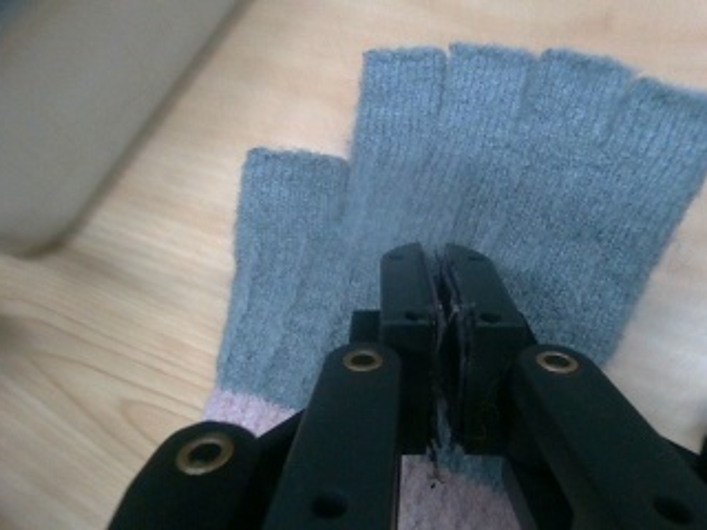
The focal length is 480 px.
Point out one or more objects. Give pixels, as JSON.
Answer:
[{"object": "pale pink cuff", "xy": [460, 500]}]

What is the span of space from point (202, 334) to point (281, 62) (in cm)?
13.8

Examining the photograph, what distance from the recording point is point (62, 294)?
0.675 feet

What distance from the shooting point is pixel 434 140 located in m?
0.115

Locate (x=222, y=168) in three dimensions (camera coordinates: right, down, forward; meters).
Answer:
(-0.057, -0.042, 0.215)

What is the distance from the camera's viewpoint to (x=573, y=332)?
108 millimetres

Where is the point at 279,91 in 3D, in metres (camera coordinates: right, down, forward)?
(-0.034, -0.082, 0.229)

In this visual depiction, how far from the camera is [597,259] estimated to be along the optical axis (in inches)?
3.93

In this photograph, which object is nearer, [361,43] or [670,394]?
[670,394]

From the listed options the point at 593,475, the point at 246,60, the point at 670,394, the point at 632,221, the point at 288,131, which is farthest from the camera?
the point at 246,60

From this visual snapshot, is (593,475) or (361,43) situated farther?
(361,43)

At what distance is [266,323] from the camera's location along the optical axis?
0.110 m

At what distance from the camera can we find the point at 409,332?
0.074 m

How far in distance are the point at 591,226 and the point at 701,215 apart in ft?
0.289

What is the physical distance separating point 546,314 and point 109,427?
15.4cm

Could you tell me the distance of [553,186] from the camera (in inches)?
4.01

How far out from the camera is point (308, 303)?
109 millimetres

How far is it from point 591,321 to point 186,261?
15.3 centimetres
